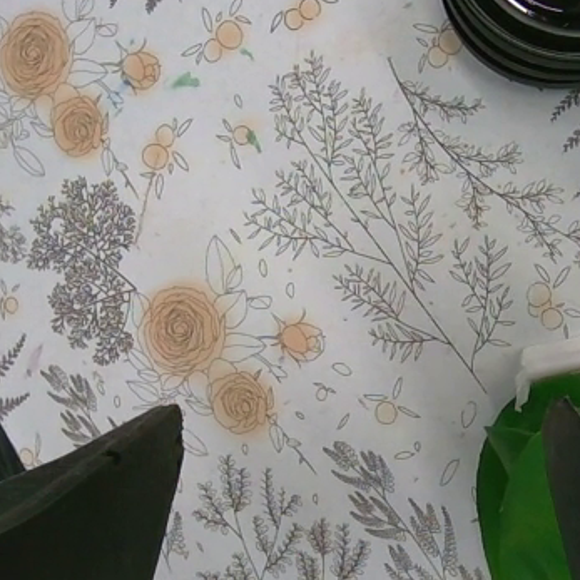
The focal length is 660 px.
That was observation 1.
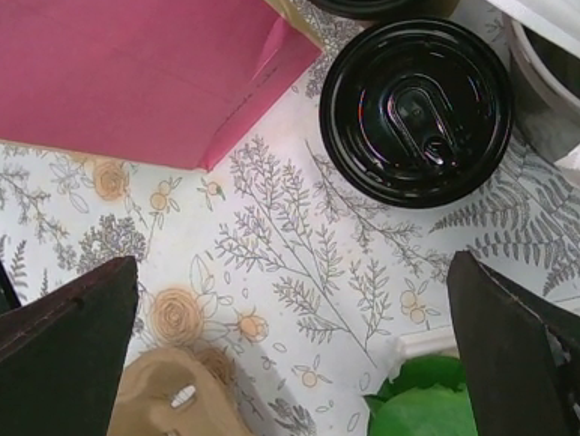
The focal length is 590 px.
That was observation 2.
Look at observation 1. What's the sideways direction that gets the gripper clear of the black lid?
Left
